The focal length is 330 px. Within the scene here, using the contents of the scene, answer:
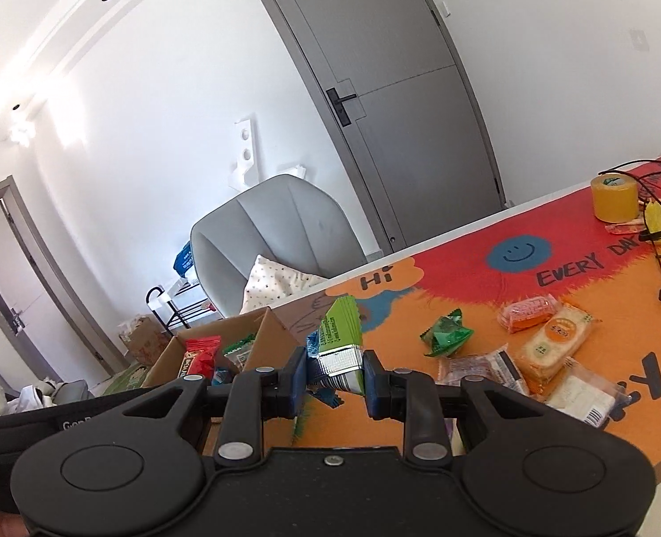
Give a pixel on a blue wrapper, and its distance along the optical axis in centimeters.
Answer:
(313, 348), 13.3 centimeters

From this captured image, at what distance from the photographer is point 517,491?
4.0 cm

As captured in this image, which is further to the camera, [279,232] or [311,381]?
[279,232]

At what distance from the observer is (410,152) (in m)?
1.78

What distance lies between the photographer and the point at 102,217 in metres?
2.04

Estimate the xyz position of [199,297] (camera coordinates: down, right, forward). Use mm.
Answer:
(198, -923, 2209)

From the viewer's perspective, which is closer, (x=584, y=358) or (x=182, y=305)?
(x=584, y=358)

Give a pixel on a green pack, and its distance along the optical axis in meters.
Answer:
(339, 339), 0.132 meters

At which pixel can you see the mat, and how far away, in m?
(479, 294), 0.371 m

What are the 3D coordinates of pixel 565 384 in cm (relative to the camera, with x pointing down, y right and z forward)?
(8.7, 17.8, 19.3)

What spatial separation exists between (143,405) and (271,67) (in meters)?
1.94

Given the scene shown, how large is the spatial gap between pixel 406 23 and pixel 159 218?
1.98 m

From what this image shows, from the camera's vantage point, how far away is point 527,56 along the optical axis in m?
0.87

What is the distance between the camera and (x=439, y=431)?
6.3cm

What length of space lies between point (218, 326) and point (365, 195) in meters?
1.66

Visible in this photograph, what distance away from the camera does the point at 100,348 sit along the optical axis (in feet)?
7.62

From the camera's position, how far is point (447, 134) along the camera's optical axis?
1721 mm

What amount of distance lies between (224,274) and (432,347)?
2.347 ft

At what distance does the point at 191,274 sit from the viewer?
6.659ft

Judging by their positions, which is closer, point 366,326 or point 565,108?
point 366,326
